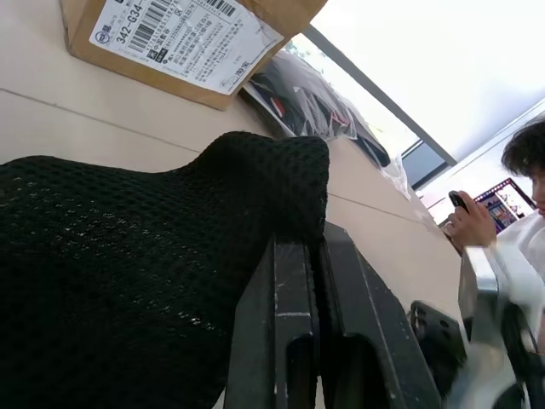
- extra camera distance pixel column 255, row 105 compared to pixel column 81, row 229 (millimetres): 265
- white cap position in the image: no white cap in view
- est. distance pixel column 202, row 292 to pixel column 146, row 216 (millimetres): 35
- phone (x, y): column 459, row 201
